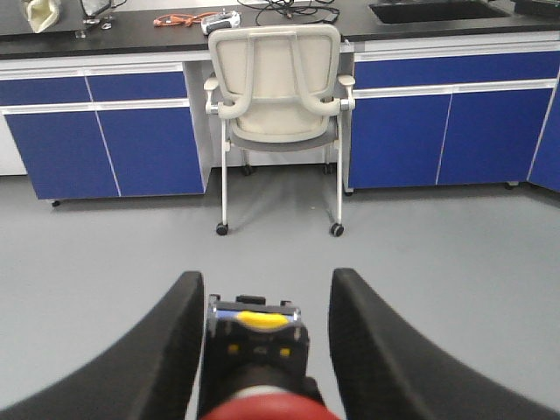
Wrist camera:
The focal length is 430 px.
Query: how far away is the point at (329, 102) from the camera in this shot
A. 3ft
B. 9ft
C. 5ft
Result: C. 5ft
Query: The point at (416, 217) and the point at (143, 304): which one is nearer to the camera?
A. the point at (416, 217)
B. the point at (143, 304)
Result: B. the point at (143, 304)
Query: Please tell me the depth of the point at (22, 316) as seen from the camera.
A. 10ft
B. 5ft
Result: B. 5ft
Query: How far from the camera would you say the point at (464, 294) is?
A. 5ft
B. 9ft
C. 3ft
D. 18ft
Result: A. 5ft
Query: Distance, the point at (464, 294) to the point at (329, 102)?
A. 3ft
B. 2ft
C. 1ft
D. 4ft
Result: A. 3ft
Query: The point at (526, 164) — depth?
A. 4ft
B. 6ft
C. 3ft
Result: B. 6ft
